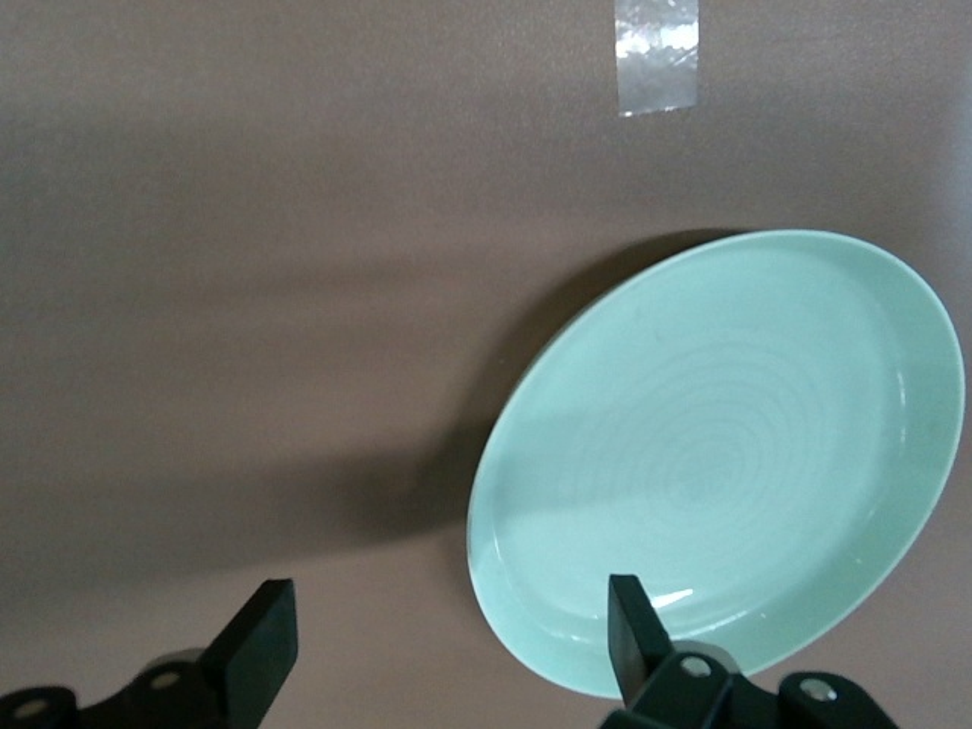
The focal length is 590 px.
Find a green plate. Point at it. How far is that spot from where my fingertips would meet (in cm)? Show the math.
Where the fingertips would meet: pixel (453, 593), depth: about 16.4 cm
Green plate: pixel (714, 456), depth: about 21.6 cm
Ahead = object depth - fingertip depth = 21.6 - 16.4 = 5.2 cm
Right of the fingertips: about 9.3 cm
Down from the fingertips: about -3.1 cm
Distance = sqrt(ahead^2 + right^2 + down^2) = sqrt(5.2^2 + 9.3^2 + (-3.1)^2) = 11.1 cm
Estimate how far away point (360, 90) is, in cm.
14.5
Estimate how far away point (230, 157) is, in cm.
14.4
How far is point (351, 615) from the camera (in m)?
0.21
